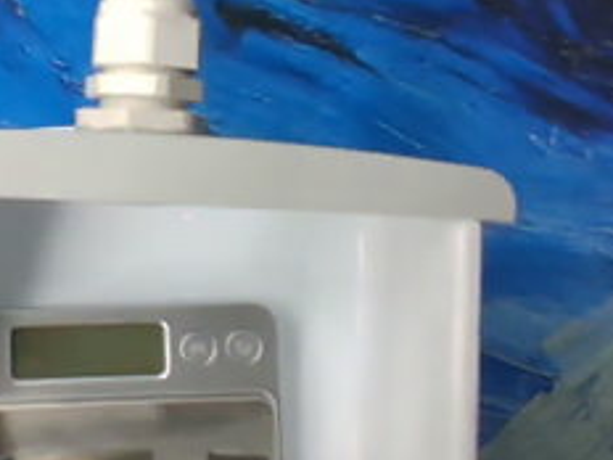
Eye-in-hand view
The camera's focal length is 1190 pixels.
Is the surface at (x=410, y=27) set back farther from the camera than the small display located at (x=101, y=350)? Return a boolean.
True
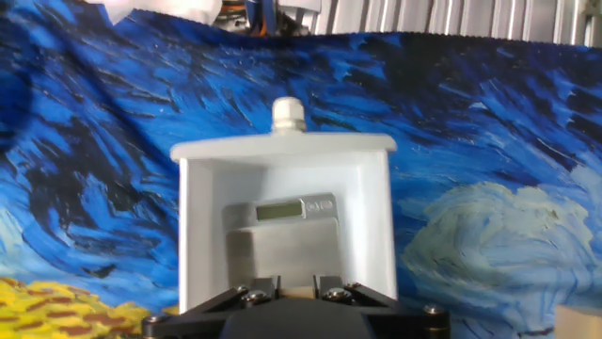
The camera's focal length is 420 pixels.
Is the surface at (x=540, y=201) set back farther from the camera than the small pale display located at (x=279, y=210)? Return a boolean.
True
